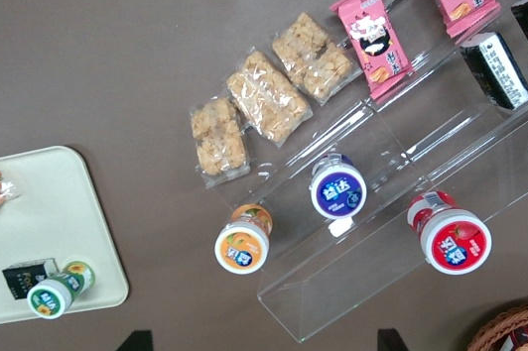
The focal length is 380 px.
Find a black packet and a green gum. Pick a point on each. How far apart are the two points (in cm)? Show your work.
Black packet: at (29, 278), depth ≈ 59.1 cm
Green gum: at (57, 292), depth ≈ 53.2 cm
Gap in the image plane ≈ 8.1 cm
Depth gap = 59.1 - 53.2 = 5.9 cm
Straight-line distance = √(gap in the image plane² + depth gap²) = √(8.1² + 5.9²) = 10.0 cm
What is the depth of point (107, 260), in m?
0.604
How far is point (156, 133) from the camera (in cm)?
54.4
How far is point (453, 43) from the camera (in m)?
0.483
